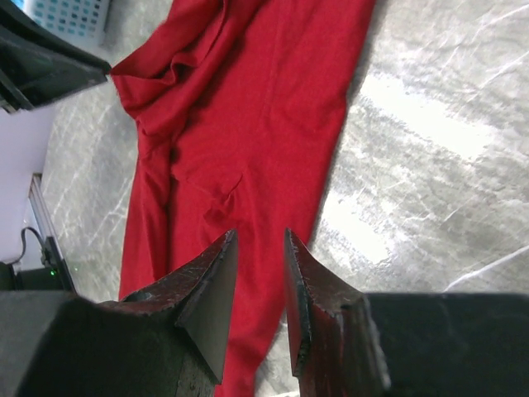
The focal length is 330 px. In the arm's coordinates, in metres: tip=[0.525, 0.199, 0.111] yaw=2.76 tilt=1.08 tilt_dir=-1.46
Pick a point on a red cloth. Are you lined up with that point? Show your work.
Red cloth: at (234, 91)
Going straight down, the gripper lands at: (355, 226)
Offset right in the picture ≈ -0.109 m
Offset up in the picture ≈ 0.113 m
Picture right, in the arm's axes = (cos(yaw), sin(yaw)) = (cos(2.76), sin(2.76)) = (-0.928, 0.372)
Picture up, in the arm's axes = (-sin(yaw), cos(yaw)) = (-0.372, -0.928)
Move = offset right · picture right + offset up · picture up = -0.109 · (-0.928, 0.372) + 0.113 · (-0.372, -0.928) = (0.059, -0.145) m
Goal = tip + move = (0.525, 0.199) + (0.059, -0.145) = (0.584, 0.054) m
Distance to move = √(0.059² + (-0.145)²) = 0.157 m
Lined up (within 0.02 m)? 0.157 ≥ 0.02, so no
